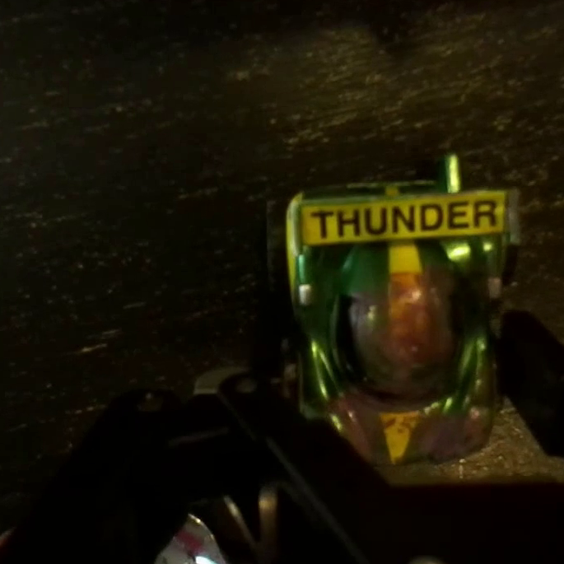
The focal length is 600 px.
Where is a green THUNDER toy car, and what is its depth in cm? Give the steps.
Position in the image: (398, 248)
Opposite edges: (291, 317), (496, 305)
Size in the image = sqrt((496 - 291)^2 + (317 - 305)^2) = 205 px
Real size ≈ 5.2 cm
Depth = focal length * real size / size in the image = 600 * 5.2 / 205 = 15.2 cm
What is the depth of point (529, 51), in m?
0.18
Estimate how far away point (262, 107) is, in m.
0.18
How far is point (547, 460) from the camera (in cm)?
19.4
